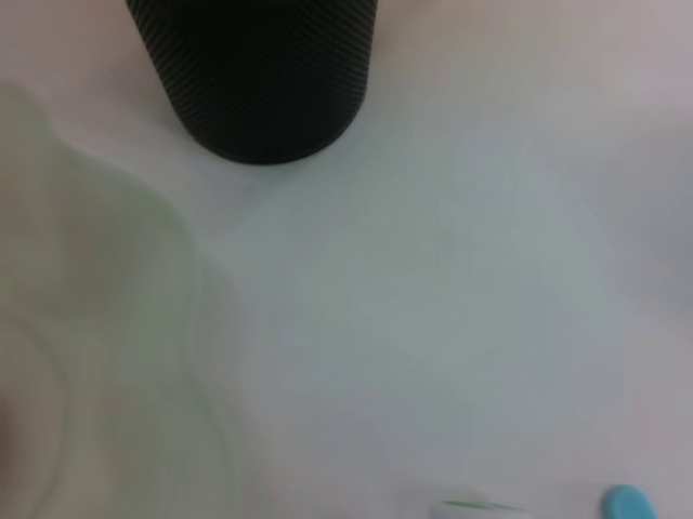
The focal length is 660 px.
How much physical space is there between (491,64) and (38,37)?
18.7 centimetres

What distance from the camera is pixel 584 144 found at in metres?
0.27

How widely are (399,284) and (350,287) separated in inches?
0.73

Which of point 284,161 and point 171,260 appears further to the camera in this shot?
point 284,161

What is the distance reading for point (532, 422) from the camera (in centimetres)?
23.7

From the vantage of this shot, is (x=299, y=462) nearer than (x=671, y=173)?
Yes

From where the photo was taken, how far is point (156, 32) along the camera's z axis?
193 millimetres

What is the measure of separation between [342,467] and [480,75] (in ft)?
0.54

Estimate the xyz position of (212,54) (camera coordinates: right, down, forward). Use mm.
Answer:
(-36, -59, 189)

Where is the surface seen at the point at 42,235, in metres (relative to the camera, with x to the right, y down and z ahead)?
(-0.105, -0.010, 0.235)

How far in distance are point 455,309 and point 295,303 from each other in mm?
60

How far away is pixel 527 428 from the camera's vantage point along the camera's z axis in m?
0.24

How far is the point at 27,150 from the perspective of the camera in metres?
0.21

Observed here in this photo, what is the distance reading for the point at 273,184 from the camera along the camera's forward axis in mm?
260

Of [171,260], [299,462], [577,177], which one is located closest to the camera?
[171,260]

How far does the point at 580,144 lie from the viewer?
267 millimetres

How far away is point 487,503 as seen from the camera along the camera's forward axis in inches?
9.05

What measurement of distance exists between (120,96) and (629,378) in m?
0.22

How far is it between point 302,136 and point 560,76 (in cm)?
11.3

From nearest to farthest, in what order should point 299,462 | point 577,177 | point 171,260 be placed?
point 171,260 < point 299,462 < point 577,177

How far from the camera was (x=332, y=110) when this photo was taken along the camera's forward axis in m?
0.24

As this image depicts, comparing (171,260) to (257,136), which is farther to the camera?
(257,136)

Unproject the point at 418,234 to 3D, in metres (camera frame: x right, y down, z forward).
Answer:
(0.031, -0.011, 0.256)
